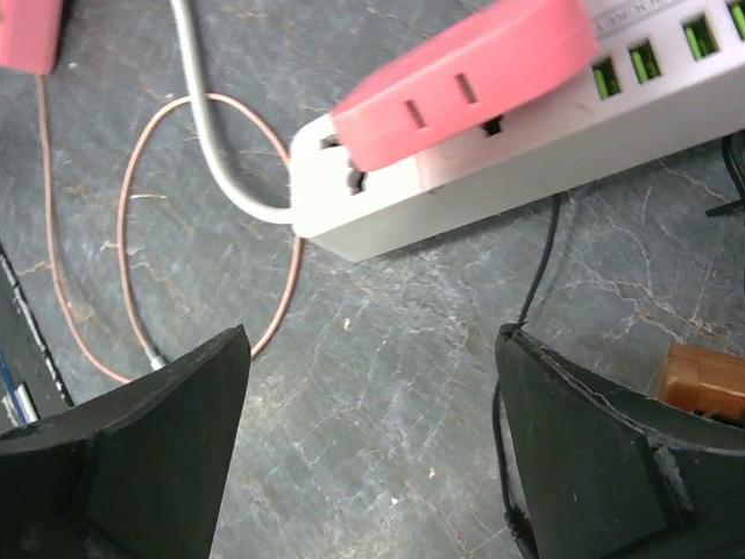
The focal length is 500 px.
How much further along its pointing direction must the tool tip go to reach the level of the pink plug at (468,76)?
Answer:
Approximately 2 cm
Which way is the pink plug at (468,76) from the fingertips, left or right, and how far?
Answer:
2 cm right
